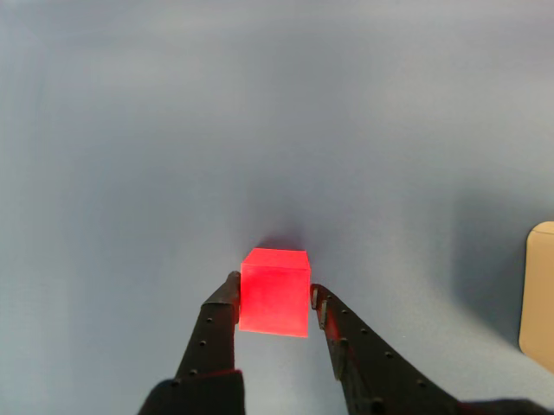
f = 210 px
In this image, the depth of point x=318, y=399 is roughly 0.169 m.
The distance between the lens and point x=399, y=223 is 0.168 m.
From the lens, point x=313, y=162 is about 0.172 m away.
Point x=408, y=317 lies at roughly 0.170 m from the camera.
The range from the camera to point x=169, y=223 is 0.178 m.
